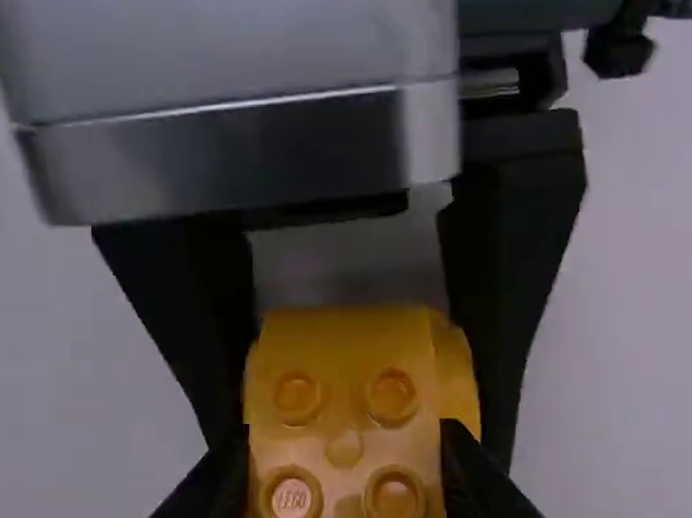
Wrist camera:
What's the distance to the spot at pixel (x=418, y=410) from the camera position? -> 0.088 m.
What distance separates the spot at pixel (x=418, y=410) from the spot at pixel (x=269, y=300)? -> 0.091 m.
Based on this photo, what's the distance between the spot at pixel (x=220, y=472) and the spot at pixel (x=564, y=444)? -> 0.107 m.
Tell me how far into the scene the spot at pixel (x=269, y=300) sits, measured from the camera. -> 0.170 m.
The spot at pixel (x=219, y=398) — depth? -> 0.116 m.
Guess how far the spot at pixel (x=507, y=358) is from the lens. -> 0.116 m.
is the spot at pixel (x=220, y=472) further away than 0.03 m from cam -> Yes.
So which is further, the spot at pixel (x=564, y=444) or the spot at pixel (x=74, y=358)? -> The spot at pixel (x=74, y=358).
